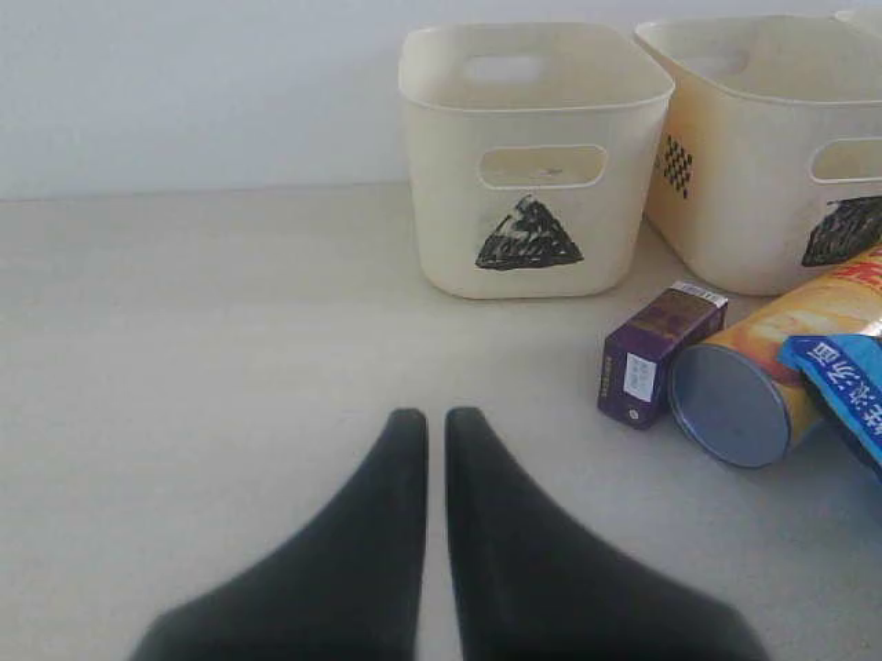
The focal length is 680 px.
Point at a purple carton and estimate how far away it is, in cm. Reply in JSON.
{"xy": [655, 353], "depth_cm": 35.6}
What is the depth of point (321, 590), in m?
0.061
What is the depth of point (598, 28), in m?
0.575
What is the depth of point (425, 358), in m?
0.441
